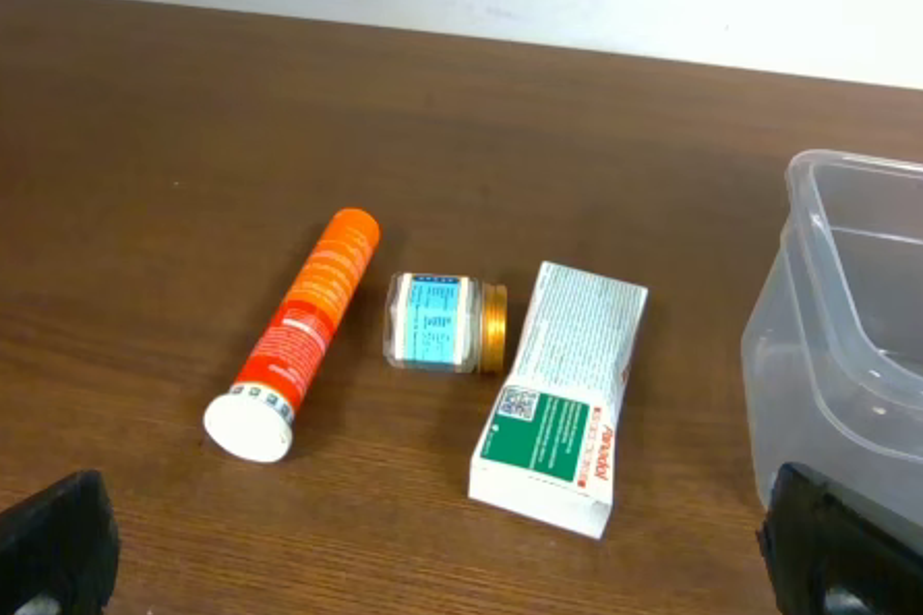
Input: The small jar stays where it is. Does the orange tube need to move up or down in the image to get there?
Output: up
Input: Which direction, right or left, takes the gripper closer to the orange tube?
Output: left
Input: On the image's horizontal axis, does the small jar fall left or right of the orange tube?
Output: right
